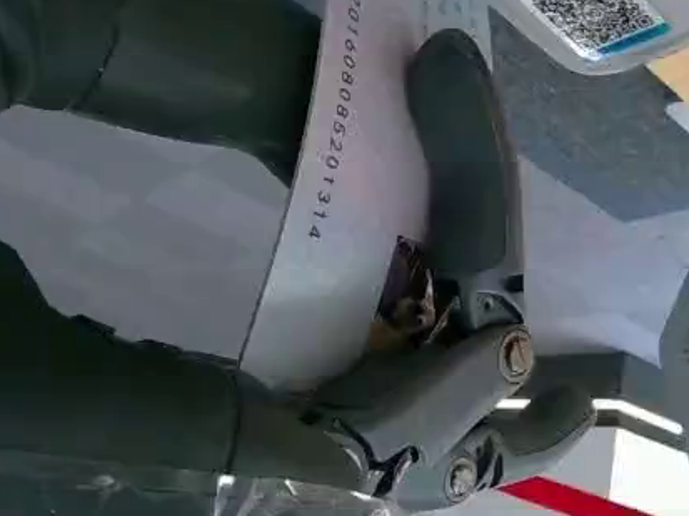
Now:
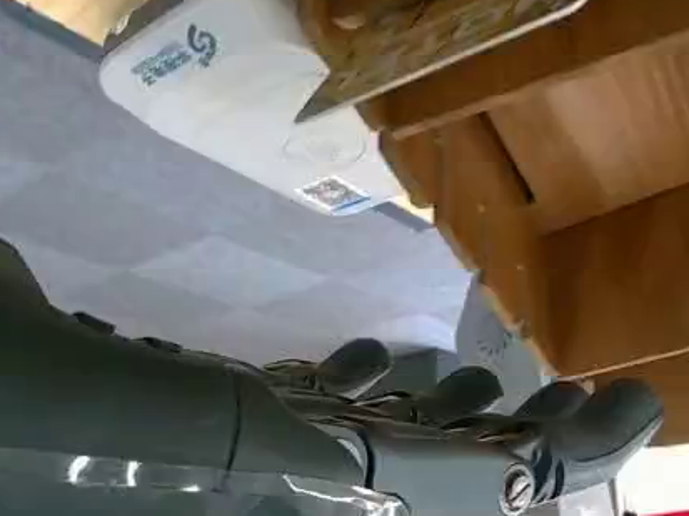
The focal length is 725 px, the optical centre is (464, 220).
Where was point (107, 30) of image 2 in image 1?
out of view
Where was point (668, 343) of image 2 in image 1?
out of view
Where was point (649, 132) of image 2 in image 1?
out of view
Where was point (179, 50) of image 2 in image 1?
out of view
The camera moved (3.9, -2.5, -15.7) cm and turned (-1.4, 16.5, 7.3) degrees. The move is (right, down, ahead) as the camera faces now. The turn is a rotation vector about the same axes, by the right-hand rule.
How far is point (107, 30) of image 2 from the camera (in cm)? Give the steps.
Match in image 1: out of view, so can't triangulate
Depth by eye: about 24.8 cm
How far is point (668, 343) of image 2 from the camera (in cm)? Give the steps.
Match in image 1: out of view, so can't triangulate
Depth by eye: about 21.0 cm
